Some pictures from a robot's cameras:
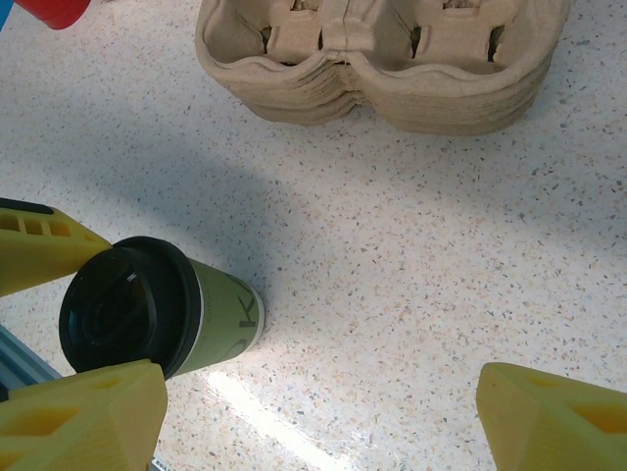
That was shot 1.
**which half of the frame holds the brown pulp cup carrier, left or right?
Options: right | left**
right

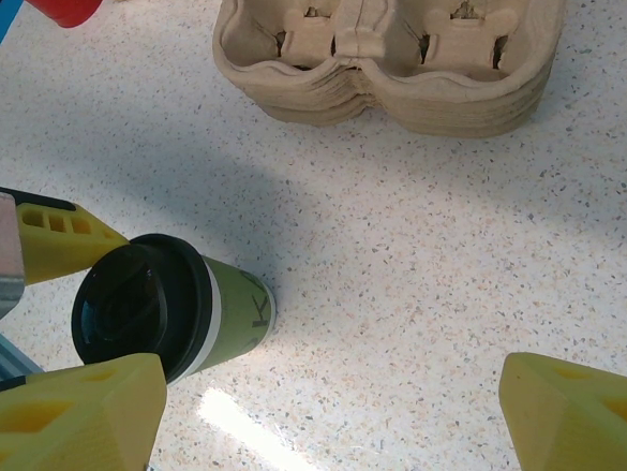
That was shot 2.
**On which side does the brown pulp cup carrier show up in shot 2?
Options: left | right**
right

